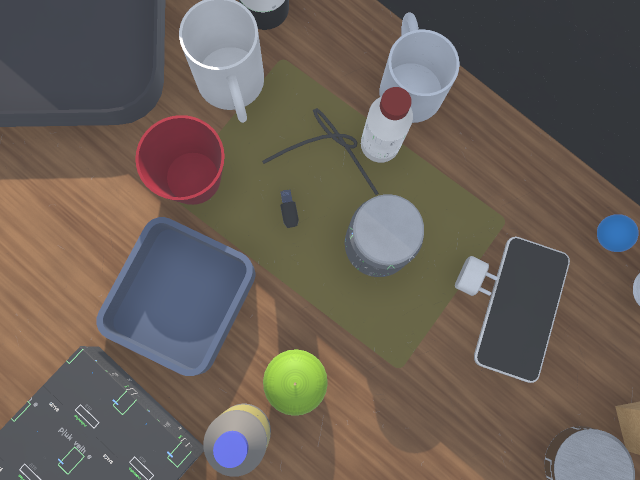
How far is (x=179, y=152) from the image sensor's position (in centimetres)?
71.3

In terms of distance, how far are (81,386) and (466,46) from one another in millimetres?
1033

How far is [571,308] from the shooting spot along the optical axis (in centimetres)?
70.7

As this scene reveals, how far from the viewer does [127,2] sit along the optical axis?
75.4 centimetres

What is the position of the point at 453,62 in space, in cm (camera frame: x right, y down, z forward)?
(14.7, -19.6, 68.3)

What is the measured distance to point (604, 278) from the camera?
0.714m

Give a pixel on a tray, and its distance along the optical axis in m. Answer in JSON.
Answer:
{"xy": [176, 297], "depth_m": 0.693}

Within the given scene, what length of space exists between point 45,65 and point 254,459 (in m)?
0.516

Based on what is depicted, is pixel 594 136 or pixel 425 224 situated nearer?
pixel 425 224

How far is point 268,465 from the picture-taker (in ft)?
2.188

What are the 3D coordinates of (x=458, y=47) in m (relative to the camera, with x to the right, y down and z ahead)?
(0.296, -0.411, 1.323)

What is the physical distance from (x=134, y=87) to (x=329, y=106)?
0.763 feet

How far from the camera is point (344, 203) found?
0.720 m

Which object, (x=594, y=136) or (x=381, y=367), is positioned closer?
(x=381, y=367)

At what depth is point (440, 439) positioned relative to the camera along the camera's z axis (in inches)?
26.65

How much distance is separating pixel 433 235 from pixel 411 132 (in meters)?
0.127

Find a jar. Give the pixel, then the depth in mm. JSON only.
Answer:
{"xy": [384, 235], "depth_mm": 618}

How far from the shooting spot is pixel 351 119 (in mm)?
739

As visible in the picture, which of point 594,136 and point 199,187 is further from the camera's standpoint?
point 594,136
